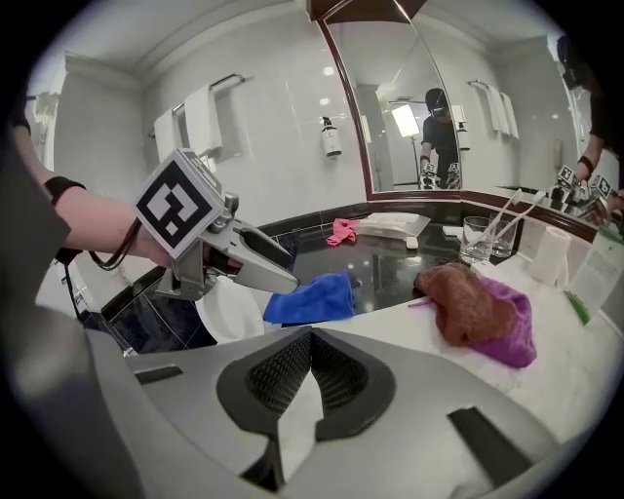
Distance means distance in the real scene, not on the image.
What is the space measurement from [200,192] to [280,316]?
0.733 feet

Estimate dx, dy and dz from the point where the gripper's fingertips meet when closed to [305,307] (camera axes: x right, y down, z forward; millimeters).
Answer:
(-6, 40, 140)

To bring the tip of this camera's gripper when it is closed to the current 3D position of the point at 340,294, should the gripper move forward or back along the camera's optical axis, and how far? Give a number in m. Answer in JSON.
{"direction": "forward", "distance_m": 0.123}

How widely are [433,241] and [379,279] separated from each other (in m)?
0.24

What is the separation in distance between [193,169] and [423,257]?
1.430 ft

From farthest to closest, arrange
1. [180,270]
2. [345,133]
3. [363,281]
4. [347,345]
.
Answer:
[345,133] → [363,281] → [180,270] → [347,345]

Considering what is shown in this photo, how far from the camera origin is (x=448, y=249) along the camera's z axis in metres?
0.31

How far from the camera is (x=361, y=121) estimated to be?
48.7 cm

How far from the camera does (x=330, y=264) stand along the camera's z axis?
0.41 m

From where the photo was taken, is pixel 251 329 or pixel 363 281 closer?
pixel 363 281

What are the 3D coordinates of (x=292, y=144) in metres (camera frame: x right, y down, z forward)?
(-0.088, -0.476, 0.549)

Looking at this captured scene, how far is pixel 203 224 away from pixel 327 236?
545mm

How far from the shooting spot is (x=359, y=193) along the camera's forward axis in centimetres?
63.7

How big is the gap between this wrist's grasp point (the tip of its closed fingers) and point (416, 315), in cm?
18.9

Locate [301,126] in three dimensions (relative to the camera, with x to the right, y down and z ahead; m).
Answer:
(-0.049, -0.552, 0.515)

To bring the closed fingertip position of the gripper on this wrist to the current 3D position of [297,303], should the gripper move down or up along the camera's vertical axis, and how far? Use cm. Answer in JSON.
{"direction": "down", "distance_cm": 3.5}

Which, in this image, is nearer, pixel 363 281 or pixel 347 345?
pixel 347 345

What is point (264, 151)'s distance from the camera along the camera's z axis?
55.9 centimetres

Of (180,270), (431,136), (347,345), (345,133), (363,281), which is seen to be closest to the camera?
(347,345)

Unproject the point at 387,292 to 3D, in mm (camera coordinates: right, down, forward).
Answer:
(140, 74, 255)

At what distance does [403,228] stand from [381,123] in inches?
17.96

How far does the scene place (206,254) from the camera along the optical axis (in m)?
0.12

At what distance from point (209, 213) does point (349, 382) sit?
0.15m

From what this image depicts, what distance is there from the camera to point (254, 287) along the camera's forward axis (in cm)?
16.8

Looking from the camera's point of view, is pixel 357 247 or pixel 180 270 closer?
pixel 180 270

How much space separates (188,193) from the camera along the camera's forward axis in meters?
0.09

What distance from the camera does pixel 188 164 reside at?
83 mm
